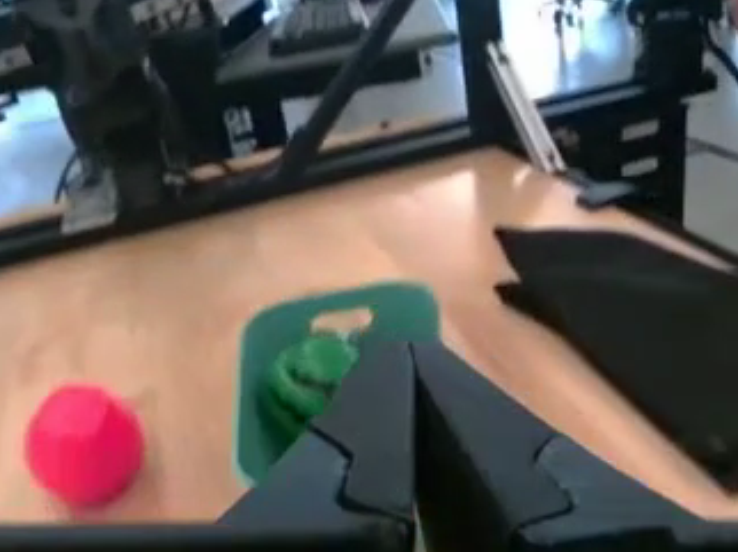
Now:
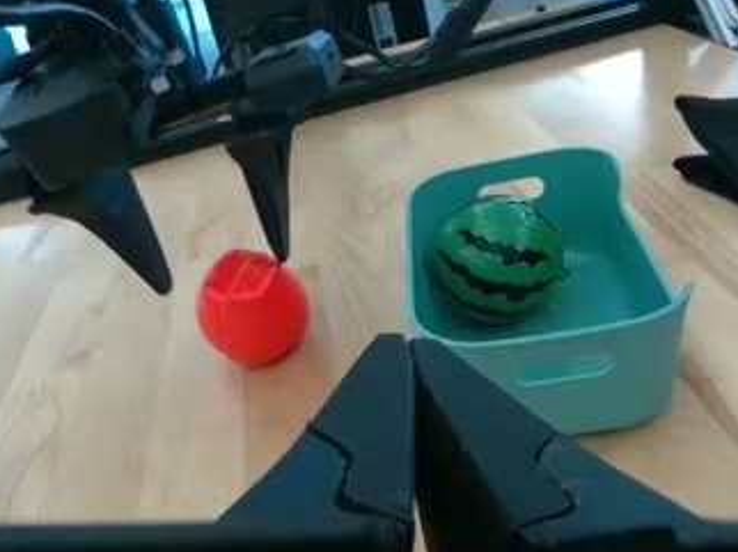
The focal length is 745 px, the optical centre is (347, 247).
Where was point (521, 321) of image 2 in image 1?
hidden
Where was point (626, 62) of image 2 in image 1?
[459, 183]
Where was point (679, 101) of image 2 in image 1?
[497, 232]
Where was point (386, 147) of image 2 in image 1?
[232, 263]
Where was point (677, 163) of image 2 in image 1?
[497, 289]
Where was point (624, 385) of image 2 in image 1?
hidden
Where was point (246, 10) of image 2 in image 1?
moved
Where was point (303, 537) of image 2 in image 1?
on the gripper
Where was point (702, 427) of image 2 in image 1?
out of view
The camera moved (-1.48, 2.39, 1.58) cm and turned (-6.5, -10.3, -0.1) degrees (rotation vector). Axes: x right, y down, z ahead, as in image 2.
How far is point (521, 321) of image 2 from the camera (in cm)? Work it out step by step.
Same point in image 1: hidden, so can't triangulate
Depth ≈ 35.4 cm
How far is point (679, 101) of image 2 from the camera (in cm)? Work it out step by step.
Same point in image 1: (497, 232)
Lens distortion: small
With the camera's turn undone = (497, 232) rotated by (6.5, 10.3, 0.1) degrees = (646, 144)
Parallax in y = 144 - 101 = 43 px
Pixels from centre = 144 - 247 = -103 px
Depth = (focal length * move down - pixels from centre * move ahead) / parallax = (745 * 2.39 - (-103) * 1.58) / 43 = (1780.55 - (-162.74)) / 43 = 1943.29 / 43 = 45.2 cm
